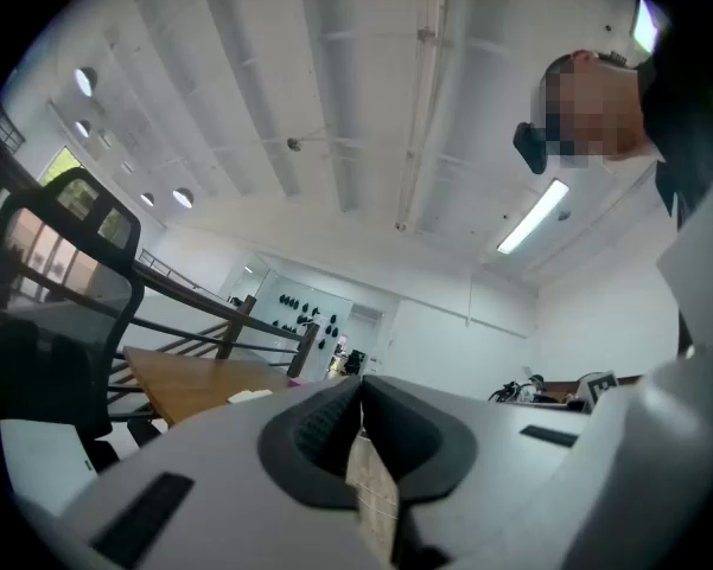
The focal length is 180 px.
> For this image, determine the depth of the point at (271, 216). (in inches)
141.4in.
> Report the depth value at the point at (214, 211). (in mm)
3886mm.
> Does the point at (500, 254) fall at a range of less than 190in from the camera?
Yes.
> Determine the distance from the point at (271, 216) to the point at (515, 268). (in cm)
499.3cm.
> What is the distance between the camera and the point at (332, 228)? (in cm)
332.2cm.
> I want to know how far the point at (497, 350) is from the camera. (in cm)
232.4cm.
